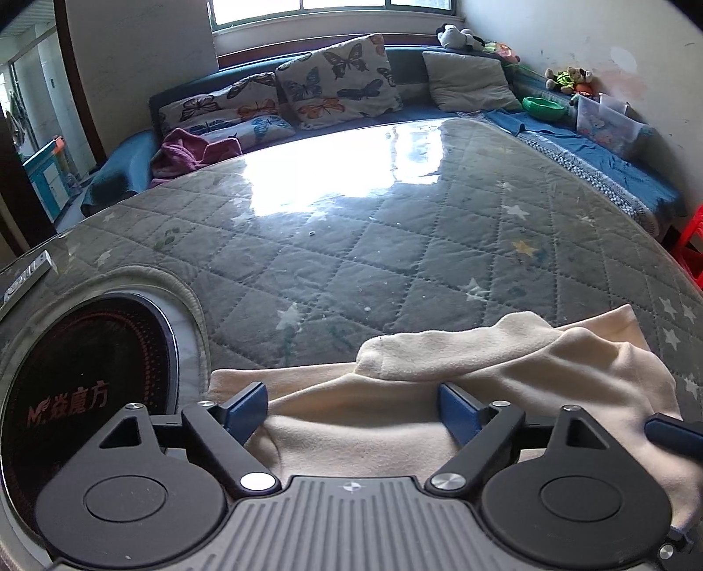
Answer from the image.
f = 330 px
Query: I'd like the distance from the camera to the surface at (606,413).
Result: 12.2 cm
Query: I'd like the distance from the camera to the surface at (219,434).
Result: 8.0 cm
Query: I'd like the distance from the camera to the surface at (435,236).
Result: 26.4 cm
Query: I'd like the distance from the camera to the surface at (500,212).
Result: 28.5 cm
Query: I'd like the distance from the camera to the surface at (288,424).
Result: 13.3 cm
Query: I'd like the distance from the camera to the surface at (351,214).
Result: 29.2 cm
